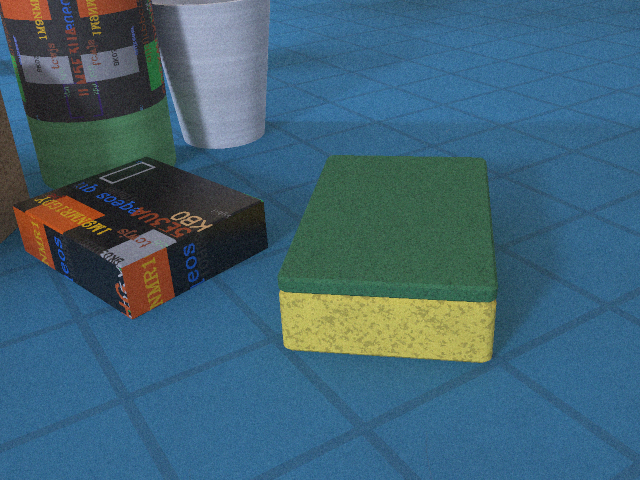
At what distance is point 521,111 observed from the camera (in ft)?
1.509

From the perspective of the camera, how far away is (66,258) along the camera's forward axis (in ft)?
0.953

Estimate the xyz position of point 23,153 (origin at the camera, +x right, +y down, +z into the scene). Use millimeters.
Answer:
(-185, -54, 437)

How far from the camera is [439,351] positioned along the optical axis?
0.234 metres

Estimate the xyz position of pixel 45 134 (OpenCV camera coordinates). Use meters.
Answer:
(-0.143, -0.055, 0.367)

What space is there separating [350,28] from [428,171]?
44.8 cm

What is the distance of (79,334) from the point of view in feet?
0.861

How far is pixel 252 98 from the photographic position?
16.51 inches

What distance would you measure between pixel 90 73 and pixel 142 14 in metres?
0.041

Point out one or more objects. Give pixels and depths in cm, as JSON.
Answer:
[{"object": "box", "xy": [142, 232], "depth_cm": 28.0}]

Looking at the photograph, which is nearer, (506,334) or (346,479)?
(346,479)

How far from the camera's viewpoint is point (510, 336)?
0.814ft

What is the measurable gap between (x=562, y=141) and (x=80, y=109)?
0.268 meters

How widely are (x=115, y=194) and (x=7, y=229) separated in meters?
0.063

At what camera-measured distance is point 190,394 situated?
22.9 cm

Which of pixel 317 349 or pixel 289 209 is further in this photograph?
pixel 289 209

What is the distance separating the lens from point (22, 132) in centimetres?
47.3

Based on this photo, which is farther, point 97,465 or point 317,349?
point 317,349
